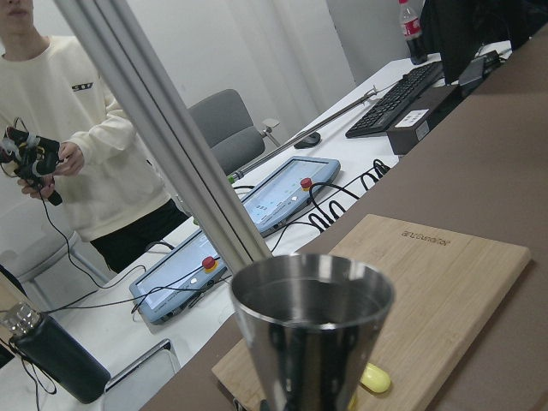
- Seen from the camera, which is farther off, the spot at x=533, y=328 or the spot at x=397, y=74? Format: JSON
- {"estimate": "spot at x=397, y=74"}
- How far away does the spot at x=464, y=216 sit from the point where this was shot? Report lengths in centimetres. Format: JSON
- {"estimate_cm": 55.0}
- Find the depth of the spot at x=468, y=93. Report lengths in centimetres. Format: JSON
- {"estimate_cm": 102.0}
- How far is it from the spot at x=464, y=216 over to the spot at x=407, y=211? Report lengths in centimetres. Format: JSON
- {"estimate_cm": 8.7}
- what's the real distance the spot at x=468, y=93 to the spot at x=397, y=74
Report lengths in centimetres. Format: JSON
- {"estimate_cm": 50.1}
